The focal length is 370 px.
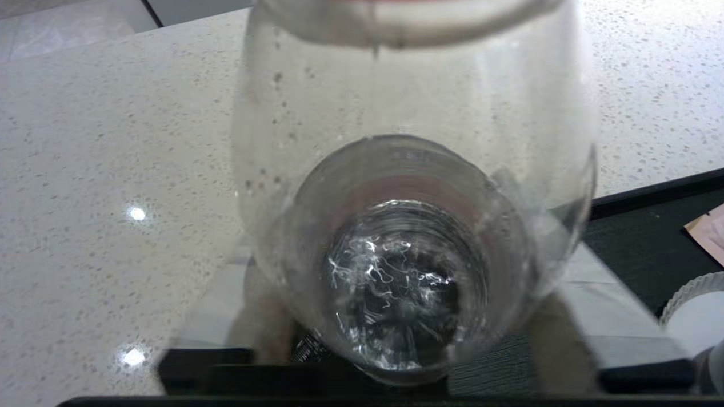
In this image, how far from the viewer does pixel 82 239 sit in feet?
0.830

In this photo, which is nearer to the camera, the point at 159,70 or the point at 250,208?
the point at 250,208

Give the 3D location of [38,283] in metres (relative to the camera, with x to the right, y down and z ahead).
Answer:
(-0.210, 0.052, 0.240)

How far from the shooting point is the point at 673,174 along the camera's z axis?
0.236 metres

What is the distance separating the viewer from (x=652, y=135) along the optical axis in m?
0.253

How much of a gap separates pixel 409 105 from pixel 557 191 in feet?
0.420

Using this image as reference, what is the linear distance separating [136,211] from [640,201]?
1.066 feet

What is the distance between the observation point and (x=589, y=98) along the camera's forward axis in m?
0.285

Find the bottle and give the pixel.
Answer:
[406, 254]

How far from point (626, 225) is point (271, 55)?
0.304 meters

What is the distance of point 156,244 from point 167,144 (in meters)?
0.086

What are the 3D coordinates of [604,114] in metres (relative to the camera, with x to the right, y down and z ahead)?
(0.175, -0.064, 0.268)

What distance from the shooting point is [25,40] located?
71.50 inches

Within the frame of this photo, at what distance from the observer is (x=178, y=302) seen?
22.4 centimetres

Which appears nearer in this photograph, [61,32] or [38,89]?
[38,89]

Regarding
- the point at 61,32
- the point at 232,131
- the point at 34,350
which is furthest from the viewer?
the point at 61,32

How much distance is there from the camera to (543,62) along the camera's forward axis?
0.310 m

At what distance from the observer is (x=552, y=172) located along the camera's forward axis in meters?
0.259
